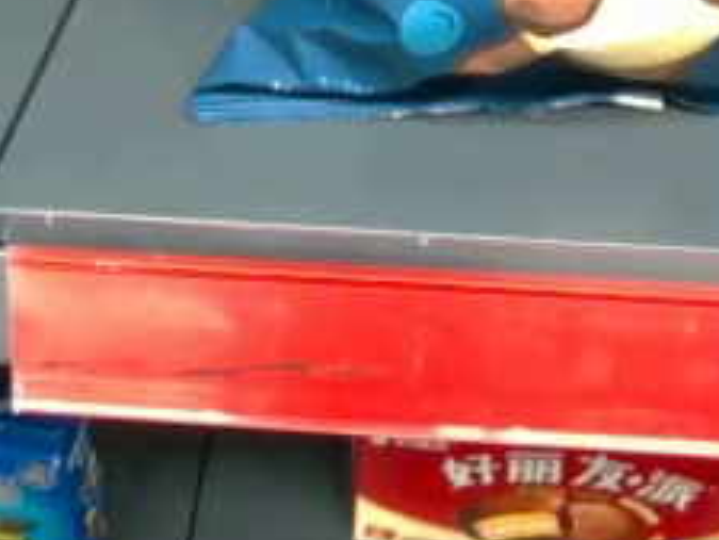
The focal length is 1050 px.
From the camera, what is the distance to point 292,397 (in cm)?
25.5

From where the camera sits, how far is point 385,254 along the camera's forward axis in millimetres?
252

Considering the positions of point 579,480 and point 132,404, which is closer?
point 132,404

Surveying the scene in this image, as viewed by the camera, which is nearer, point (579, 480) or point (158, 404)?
point (158, 404)

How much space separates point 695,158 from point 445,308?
8.4 cm

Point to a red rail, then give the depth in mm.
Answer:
(557, 305), 245 mm

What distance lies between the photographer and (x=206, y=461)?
0.710 m

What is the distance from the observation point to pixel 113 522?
2.216ft

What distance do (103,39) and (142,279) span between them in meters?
0.099

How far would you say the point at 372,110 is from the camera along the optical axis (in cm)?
28.5

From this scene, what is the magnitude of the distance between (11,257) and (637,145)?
6.46 inches

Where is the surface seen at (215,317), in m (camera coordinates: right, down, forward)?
(-0.035, 0.011, 0.247)

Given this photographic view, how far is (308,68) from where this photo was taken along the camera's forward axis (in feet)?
0.899

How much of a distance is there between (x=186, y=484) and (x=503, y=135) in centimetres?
47.9

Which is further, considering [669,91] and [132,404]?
[669,91]

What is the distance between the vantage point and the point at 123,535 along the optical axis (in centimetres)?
67.2

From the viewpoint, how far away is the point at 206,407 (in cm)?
25.5

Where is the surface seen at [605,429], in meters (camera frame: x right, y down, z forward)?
(0.058, 0.038, 0.258)
